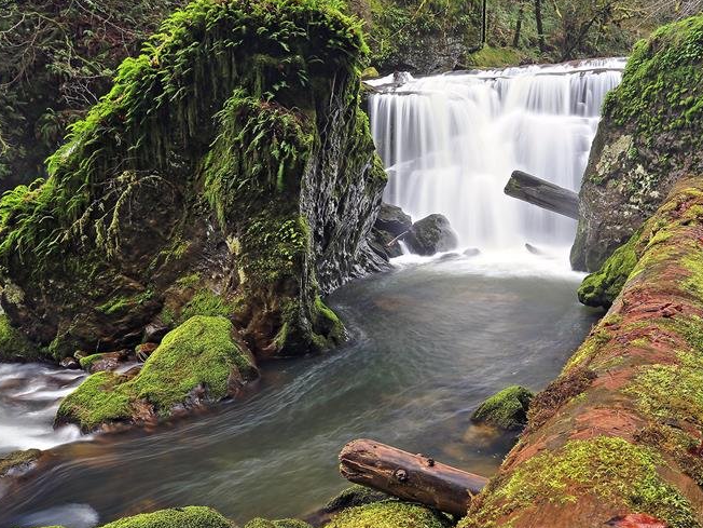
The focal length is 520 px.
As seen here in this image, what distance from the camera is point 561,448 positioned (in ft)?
6.86

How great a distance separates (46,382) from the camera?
25.7 ft

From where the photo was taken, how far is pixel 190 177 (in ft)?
30.1

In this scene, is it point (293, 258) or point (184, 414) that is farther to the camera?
point (293, 258)

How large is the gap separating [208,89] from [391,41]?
16449 mm

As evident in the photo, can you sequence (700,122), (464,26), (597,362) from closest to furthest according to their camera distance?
1. (597,362)
2. (700,122)
3. (464,26)

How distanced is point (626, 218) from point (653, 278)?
25.5 feet

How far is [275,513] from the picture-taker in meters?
4.85

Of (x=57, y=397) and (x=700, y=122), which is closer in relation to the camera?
(x=57, y=397)

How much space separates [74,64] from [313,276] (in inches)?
507

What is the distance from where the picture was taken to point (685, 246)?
5.36 m

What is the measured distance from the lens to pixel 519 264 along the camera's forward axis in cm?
1457

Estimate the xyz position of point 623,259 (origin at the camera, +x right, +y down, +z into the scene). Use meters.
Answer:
(4.80, -0.07, 9.09)

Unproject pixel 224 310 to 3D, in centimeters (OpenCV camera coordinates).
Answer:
(-206, 76, 856)

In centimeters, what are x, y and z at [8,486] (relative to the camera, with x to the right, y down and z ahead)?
(-354, 230, 540)

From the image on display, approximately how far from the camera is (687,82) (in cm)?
1104

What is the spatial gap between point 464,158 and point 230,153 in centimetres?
1067

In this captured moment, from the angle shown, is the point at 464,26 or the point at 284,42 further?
the point at 464,26

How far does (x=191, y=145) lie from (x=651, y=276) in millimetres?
7434

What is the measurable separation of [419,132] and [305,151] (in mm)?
9994

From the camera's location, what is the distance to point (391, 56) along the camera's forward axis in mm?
23794

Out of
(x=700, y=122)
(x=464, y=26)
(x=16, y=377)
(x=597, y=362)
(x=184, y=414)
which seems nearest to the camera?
(x=597, y=362)

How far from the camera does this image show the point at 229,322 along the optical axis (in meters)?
7.97
